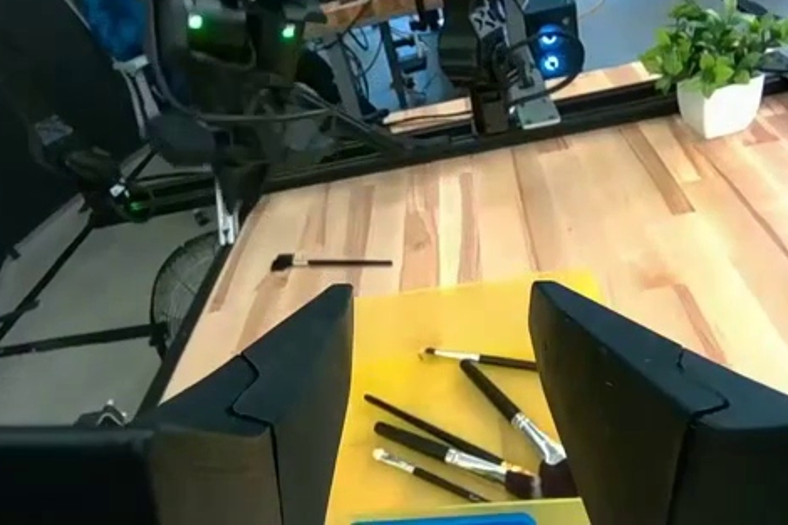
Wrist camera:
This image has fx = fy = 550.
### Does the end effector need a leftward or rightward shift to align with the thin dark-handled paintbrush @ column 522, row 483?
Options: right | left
right

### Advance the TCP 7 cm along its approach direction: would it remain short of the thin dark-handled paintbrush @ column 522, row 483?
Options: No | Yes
Yes

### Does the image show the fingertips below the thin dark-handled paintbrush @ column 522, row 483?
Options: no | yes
no

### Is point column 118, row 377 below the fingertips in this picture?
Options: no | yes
yes

